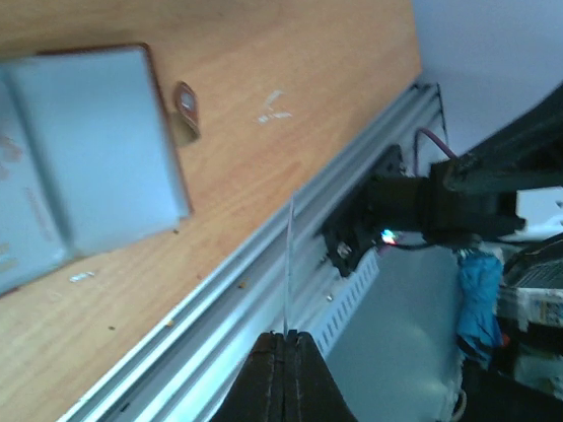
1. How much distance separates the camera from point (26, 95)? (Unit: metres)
0.176
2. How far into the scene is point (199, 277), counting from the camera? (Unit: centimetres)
27.7
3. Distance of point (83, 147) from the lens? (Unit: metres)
0.187
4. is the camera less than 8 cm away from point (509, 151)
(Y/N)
N
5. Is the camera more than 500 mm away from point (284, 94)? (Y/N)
N
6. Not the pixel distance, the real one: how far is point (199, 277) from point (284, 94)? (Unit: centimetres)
17.2
